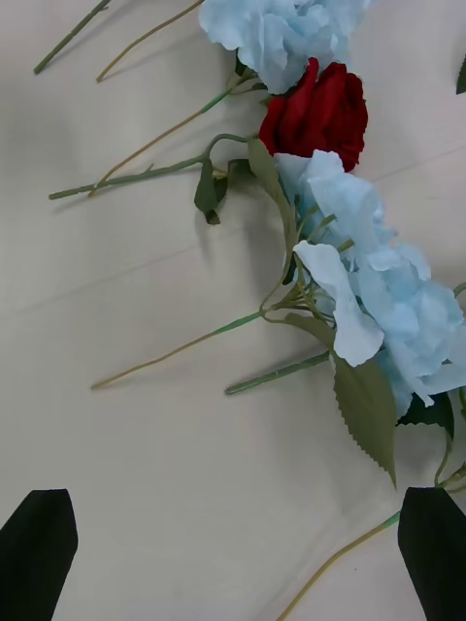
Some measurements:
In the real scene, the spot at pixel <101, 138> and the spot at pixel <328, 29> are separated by 9.8 inches, point to point.
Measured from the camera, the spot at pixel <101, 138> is 16.0 inches away.
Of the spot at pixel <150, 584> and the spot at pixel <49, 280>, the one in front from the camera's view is the spot at pixel <150, 584>.
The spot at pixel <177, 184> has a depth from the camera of 14.5 inches.
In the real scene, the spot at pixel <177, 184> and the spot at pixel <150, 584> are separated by 13.5 inches, point to point.
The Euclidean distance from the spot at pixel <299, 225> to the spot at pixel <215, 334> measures 4.9 inches.
